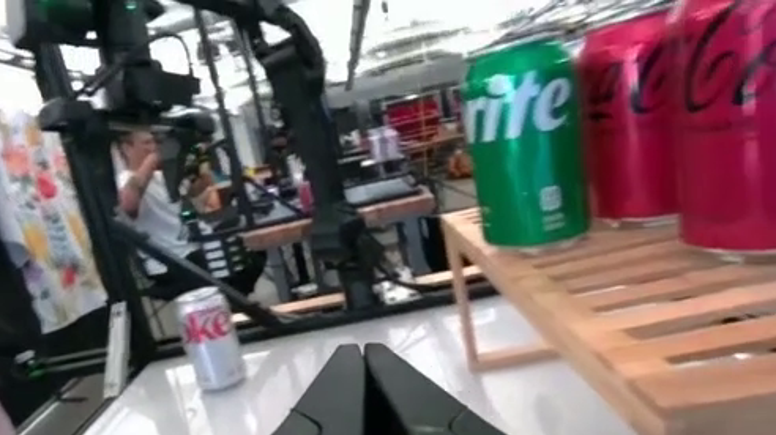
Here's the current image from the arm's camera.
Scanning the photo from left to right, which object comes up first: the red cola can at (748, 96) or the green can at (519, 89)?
the green can
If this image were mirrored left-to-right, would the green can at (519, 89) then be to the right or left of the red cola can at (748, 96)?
right
